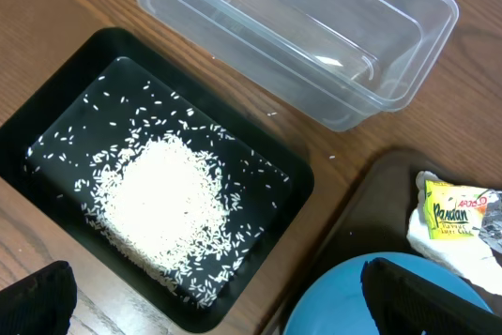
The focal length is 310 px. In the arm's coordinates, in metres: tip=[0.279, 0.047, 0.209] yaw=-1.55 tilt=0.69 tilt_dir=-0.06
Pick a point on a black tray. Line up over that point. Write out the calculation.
Black tray: at (114, 54)
Going straight down, the gripper lands at: (201, 252)
Offset right in the picture ≈ -0.102 m
Offset up in the picture ≈ 0.213 m
Picture right, in the arm's axes = (cos(yaw), sin(yaw)) = (cos(-1.55), sin(-1.55)) = (0.021, -1.000)
Picture up, in the arm's axes = (-sin(yaw), cos(yaw)) = (1.000, 0.021)
Move = offset right · picture right + offset up · picture up = -0.102 · (0.021, -1.000) + 0.213 · (1.000, 0.021) = (0.211, 0.106) m
New position = tip + move = (0.279, 0.047) + (0.211, 0.106) = (0.490, 0.153) m
Length of the move = √(0.211² + 0.106²) = 0.236 m
Lined up to begin with (within 0.02 m)? 0.236 ≥ 0.02, so no
